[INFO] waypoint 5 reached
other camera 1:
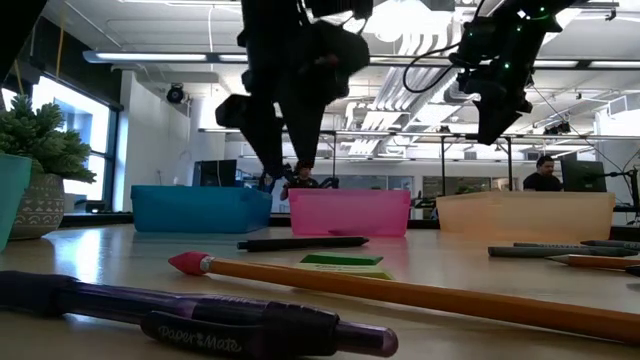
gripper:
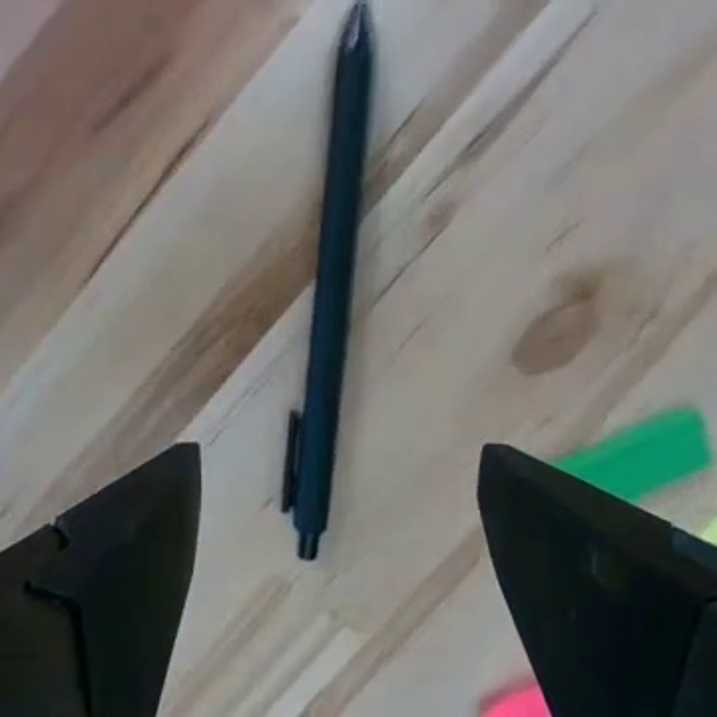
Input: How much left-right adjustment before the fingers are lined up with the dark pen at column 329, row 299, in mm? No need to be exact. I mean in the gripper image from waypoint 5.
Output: Left by 1 mm
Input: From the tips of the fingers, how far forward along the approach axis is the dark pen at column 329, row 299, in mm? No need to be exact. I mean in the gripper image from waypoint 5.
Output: 69 mm
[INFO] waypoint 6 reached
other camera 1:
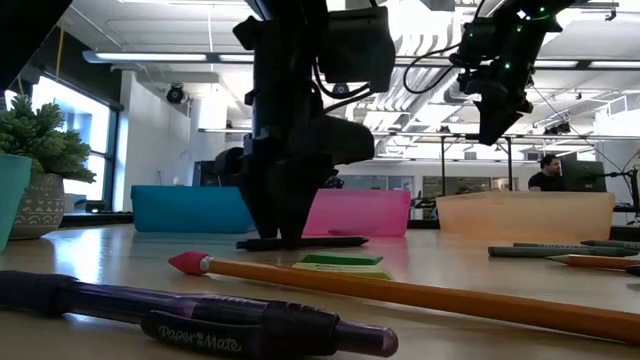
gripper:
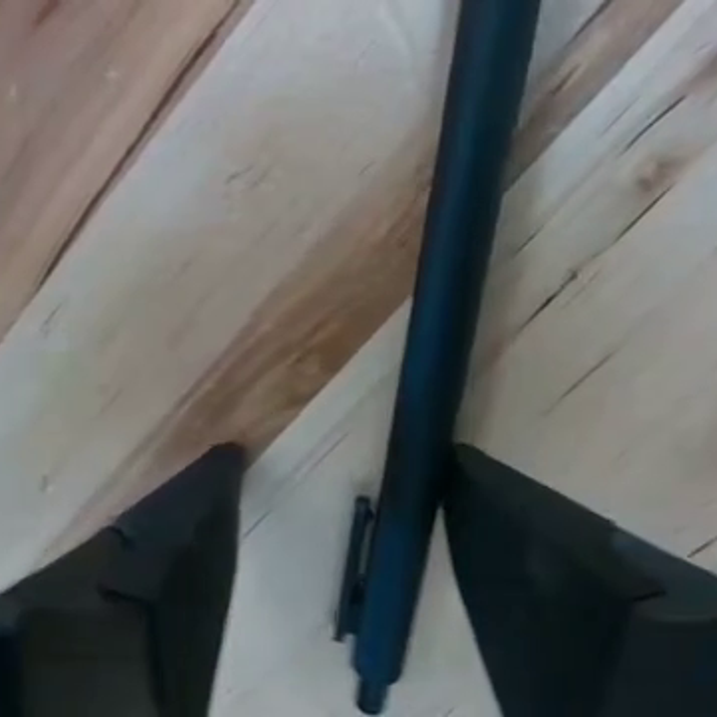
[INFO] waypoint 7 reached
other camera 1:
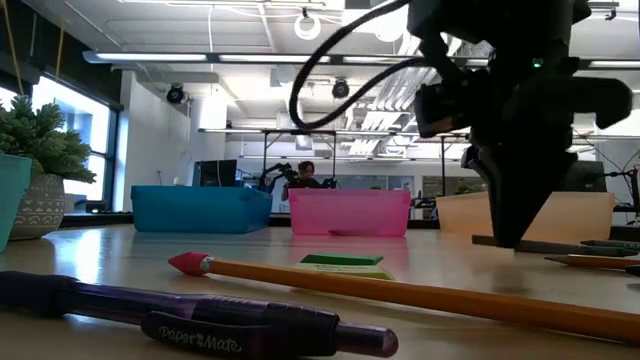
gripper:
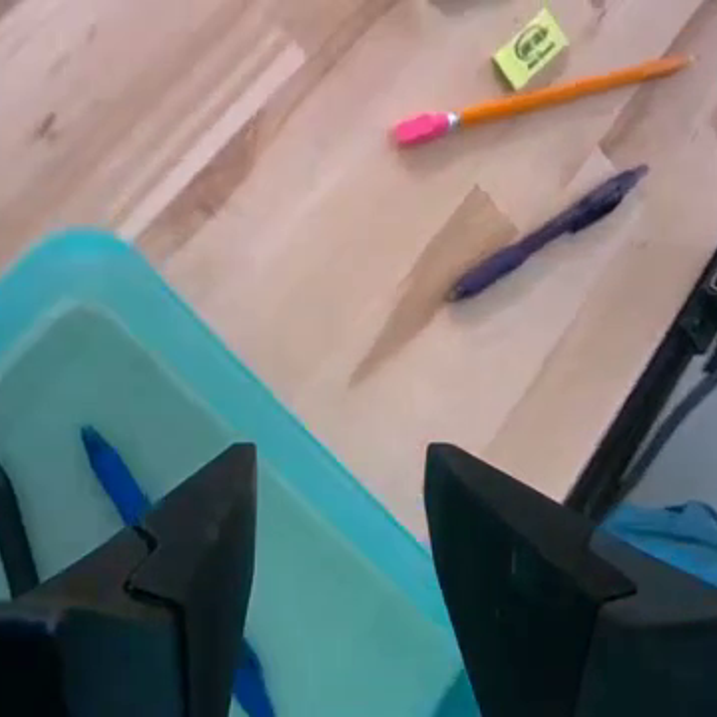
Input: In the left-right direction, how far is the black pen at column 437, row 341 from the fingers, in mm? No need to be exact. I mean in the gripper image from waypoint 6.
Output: Right by 10 mm
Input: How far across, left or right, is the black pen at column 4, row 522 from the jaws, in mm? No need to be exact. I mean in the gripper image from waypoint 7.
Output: Left by 113 mm
